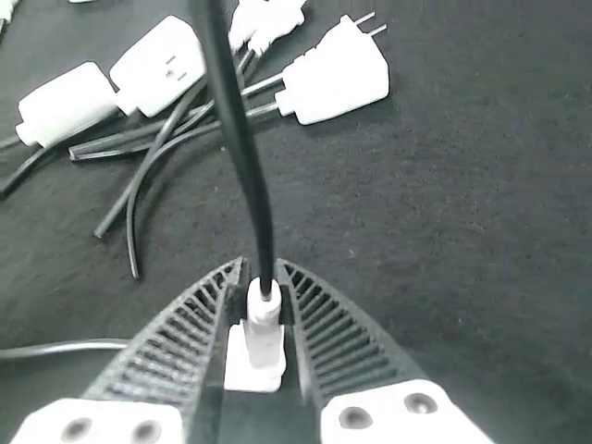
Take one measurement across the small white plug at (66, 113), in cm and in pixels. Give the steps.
Physical size ≈ 2.9 cm
Edge pixels: (49, 81), (76, 132)
Size in the image = sqrt((76 - 49)^2 + (132 - 81)^2) = 58 px
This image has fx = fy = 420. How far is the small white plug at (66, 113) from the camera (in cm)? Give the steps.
Distance from the camera = focal length * physical size / size in the image = 420 * 2.9 / 58 = 21.0 cm
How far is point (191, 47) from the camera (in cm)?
21.6
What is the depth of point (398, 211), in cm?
18.5
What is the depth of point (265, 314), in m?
0.120
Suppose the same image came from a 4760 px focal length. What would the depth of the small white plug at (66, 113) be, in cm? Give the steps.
Distance from the camera = focal length * physical size / size in the image = 4760 * 2.9 / 58 = 238.0 cm
